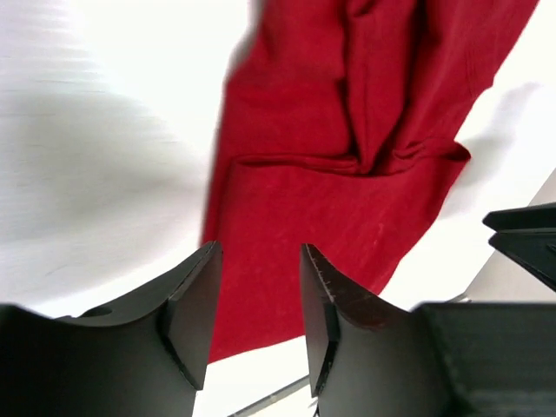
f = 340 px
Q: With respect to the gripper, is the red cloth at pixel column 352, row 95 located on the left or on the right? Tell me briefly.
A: Right, that's it.
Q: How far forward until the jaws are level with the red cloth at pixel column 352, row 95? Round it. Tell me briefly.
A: About 11 centimeters, forward only.
